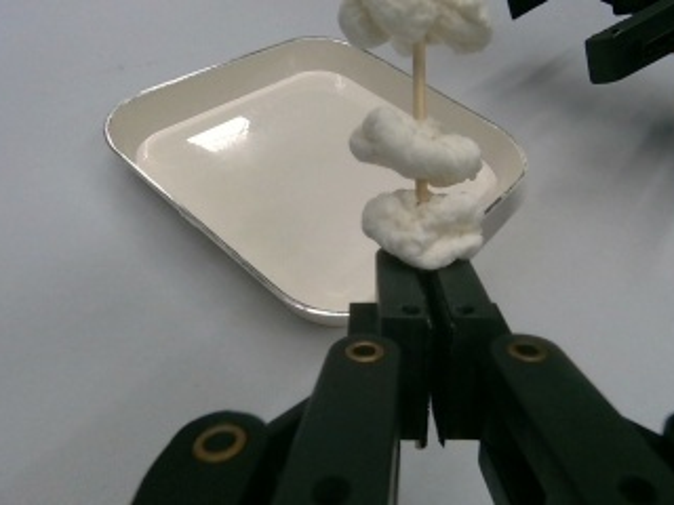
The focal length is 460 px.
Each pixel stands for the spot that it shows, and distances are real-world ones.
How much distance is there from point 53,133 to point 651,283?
27.7 centimetres

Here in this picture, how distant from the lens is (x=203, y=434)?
6.0cm

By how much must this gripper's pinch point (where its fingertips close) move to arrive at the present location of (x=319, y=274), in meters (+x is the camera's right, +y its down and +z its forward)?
(-0.025, 0.002, 0.063)

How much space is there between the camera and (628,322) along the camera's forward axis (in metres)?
0.180

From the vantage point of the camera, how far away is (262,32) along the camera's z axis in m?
0.299

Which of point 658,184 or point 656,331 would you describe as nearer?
point 656,331

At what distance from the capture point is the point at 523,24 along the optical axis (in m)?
0.377

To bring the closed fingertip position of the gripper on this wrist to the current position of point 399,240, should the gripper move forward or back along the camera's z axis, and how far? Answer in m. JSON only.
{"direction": "back", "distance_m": 0.017}

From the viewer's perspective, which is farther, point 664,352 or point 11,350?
point 664,352

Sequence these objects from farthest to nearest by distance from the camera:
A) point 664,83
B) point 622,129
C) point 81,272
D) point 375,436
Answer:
point 664,83 → point 622,129 → point 81,272 → point 375,436

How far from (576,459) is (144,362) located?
0.132 metres

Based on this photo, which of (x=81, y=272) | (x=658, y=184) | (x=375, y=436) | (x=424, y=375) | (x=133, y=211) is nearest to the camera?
(x=375, y=436)

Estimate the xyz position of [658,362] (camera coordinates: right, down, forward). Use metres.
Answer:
(0.126, 0.043, 0.169)

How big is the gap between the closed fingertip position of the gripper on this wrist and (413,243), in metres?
0.020

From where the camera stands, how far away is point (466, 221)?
9.5 centimetres

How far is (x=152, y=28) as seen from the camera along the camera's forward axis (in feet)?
0.926

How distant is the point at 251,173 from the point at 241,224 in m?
0.031

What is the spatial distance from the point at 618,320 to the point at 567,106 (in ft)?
0.566

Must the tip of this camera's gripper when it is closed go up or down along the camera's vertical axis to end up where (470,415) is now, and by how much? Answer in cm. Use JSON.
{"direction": "down", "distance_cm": 2.1}

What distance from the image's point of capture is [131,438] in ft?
0.431

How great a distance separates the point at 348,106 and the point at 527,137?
0.352 feet

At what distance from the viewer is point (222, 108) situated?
0.234m

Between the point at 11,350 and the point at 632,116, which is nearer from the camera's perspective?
the point at 11,350

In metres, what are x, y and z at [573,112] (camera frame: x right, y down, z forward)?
(0.156, -0.092, 0.289)

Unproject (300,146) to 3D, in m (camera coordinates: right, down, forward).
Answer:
(-0.017, -0.052, 0.223)

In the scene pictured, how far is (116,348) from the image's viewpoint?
14.8cm

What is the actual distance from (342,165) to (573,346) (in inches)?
5.01
